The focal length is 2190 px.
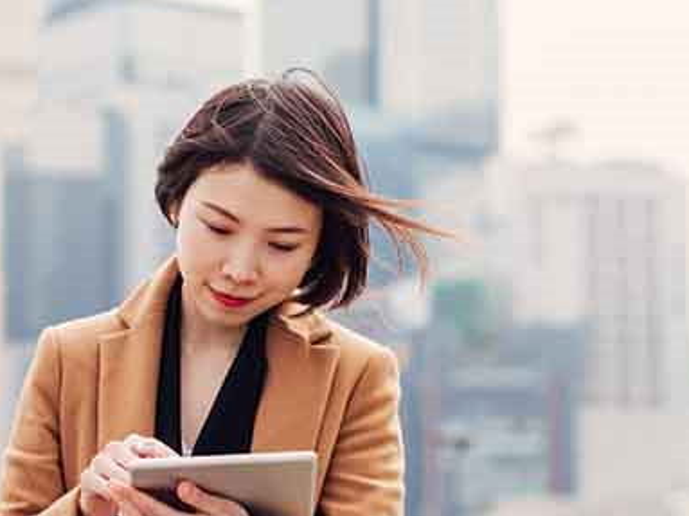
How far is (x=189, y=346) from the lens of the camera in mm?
2237

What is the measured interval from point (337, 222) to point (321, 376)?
0.52 feet

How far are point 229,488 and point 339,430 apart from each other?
0.28 m

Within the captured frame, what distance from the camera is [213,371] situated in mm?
2219

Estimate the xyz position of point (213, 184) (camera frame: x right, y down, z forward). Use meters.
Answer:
(-0.13, -0.07, 2.14)

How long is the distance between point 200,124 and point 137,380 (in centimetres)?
27

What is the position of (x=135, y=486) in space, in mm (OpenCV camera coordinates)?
(-183, 201, 1920)

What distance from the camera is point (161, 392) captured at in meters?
2.20

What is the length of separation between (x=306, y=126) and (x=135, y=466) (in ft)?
1.40

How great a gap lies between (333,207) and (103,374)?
0.28 meters

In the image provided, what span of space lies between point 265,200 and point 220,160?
7cm

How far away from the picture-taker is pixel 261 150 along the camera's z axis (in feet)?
6.99

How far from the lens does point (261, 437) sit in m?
2.14

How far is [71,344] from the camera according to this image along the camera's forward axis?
219 cm

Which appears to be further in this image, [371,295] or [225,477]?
[371,295]

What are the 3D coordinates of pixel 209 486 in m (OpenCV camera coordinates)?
(-0.12, 0.20, 1.93)

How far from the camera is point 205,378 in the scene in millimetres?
2216

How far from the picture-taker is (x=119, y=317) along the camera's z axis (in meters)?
2.21

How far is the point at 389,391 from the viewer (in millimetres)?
2239
